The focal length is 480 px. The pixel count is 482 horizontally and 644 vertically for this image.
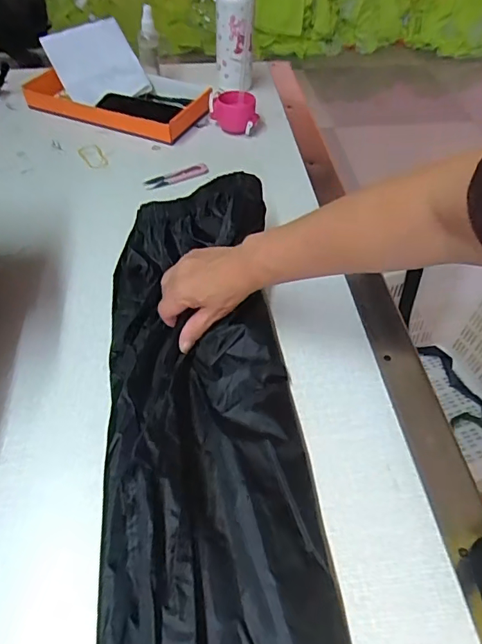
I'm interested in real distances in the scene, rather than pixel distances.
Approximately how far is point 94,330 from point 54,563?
0.797ft

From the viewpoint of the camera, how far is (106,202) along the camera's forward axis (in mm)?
687

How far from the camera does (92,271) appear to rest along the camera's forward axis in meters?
0.59

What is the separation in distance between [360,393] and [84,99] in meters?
0.79

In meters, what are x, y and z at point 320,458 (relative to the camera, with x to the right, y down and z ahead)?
(0.074, 0.127, 0.447)

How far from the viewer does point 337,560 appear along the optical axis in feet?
1.27

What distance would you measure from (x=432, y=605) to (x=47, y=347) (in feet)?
1.45

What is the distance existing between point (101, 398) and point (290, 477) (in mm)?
209

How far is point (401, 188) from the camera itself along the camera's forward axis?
37.7 cm

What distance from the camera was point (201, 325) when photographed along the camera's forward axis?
0.50 metres

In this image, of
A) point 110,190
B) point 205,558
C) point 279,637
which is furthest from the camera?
point 110,190

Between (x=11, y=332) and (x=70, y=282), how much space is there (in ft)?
0.29

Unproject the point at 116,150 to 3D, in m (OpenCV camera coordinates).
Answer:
(-0.208, -0.285, 0.799)

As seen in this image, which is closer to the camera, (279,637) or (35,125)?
(279,637)

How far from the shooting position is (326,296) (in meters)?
0.57

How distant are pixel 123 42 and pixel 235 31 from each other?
0.729ft

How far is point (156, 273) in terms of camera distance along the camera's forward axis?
1.895ft

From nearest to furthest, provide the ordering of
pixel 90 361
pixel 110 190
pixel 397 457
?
1. pixel 397 457
2. pixel 90 361
3. pixel 110 190

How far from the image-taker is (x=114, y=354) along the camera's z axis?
0.50 meters

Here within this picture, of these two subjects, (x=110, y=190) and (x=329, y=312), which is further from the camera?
(x=110, y=190)

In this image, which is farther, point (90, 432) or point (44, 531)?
point (90, 432)

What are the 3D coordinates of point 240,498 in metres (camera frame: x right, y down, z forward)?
(-0.001, 0.140, 0.380)

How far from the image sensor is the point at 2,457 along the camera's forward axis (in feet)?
1.45
